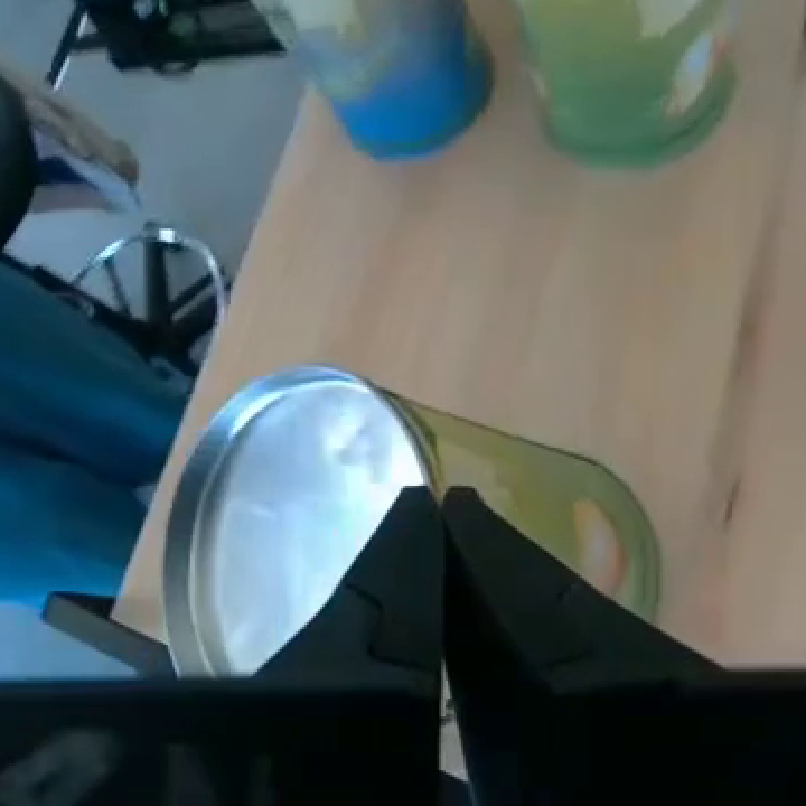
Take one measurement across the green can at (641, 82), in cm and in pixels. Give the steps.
True span ~ 6.5 cm
Edges: (533, 82), (733, 82)
Span in the image = 733 - 533 = 200 px
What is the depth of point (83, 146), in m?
1.233
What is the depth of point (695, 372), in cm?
22.4
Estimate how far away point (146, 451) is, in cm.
92.4
